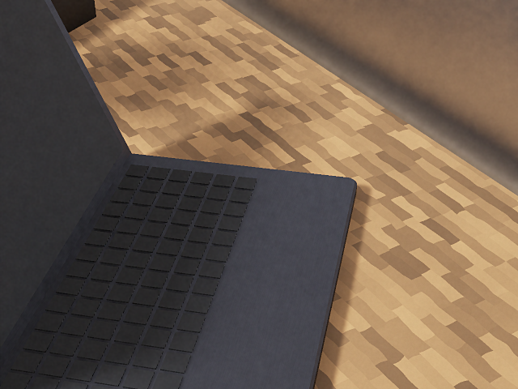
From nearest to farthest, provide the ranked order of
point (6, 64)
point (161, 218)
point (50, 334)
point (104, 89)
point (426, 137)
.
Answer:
point (50, 334) < point (6, 64) < point (161, 218) < point (426, 137) < point (104, 89)

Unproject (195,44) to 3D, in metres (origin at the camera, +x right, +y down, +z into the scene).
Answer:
(-0.070, -0.164, 0.999)

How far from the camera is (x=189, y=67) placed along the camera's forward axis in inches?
37.63

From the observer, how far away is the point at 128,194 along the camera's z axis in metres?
0.746

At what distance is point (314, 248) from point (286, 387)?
0.142 meters

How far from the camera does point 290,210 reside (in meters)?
0.729

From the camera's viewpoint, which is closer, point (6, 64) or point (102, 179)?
point (6, 64)

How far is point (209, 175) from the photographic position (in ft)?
2.520

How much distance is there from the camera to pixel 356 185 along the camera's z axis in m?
0.759

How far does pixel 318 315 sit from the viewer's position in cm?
62.8

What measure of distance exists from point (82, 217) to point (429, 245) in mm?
271

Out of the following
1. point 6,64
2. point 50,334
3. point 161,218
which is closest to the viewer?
point 50,334

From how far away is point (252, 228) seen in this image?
0.710m

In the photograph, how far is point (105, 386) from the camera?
22.71 inches

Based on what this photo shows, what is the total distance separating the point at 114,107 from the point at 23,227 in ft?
0.894

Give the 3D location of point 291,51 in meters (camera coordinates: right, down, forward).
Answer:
(0.035, -0.155, 0.985)

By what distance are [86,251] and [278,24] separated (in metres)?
0.469

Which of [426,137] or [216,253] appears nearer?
[216,253]

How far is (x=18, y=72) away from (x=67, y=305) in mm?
176

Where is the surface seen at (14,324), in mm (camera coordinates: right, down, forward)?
(-164, 87, 610)

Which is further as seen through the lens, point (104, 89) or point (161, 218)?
point (104, 89)

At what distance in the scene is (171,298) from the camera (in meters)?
0.642

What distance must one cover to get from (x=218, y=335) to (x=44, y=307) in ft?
0.414
